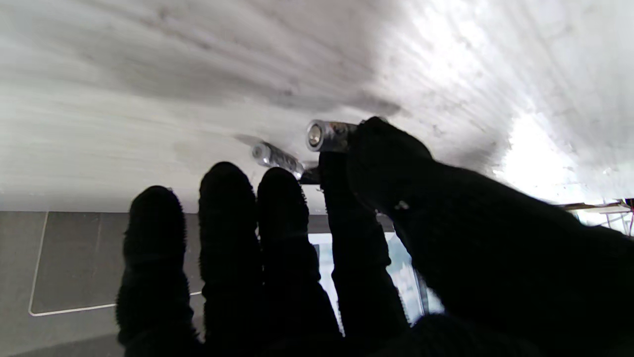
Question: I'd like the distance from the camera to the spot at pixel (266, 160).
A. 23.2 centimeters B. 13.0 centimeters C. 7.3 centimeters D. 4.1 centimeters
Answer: B. 13.0 centimeters

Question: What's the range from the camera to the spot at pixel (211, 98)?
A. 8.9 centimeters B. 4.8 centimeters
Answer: A. 8.9 centimeters

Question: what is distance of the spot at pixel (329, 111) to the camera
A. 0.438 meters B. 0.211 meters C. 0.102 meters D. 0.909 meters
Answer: C. 0.102 meters

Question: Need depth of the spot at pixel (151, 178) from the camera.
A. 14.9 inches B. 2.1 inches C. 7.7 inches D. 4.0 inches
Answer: C. 7.7 inches

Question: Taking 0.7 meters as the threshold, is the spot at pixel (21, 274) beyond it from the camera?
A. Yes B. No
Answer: B. No

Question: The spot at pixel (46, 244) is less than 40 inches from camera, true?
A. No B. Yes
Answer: B. Yes

